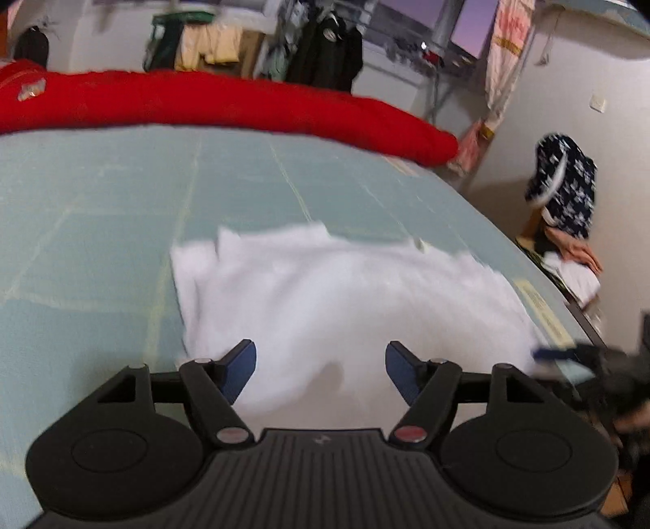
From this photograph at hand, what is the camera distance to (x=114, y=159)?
0.37 m

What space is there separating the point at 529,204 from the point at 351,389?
1236mm

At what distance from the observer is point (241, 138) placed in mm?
588

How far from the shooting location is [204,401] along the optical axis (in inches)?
2.77

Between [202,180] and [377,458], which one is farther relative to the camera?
[202,180]

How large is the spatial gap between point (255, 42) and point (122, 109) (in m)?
1.31

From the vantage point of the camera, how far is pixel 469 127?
1806mm

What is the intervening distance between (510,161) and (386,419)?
1.84 m

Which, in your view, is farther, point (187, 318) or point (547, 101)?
point (547, 101)

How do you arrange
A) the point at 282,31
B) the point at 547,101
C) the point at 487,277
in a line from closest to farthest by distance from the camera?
the point at 487,277
the point at 547,101
the point at 282,31

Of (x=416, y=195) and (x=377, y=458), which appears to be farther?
(x=416, y=195)

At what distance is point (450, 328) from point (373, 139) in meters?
0.67

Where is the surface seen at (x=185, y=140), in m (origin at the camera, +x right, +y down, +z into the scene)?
(-0.266, -0.260, 0.504)

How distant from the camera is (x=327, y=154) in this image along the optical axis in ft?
2.11

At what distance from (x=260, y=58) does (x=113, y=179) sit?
179.5 cm

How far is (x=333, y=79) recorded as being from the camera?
4.232ft

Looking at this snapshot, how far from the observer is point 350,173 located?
584 mm

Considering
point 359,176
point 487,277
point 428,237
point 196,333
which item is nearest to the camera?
point 196,333

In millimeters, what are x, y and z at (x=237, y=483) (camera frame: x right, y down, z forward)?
(-15, 38, 44)

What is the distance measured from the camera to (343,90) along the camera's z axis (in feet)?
5.92

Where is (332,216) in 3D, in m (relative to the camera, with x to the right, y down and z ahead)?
(0.014, -0.078, 0.406)

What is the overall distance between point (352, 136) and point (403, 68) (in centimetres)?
206.9

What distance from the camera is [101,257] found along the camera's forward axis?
0.22m
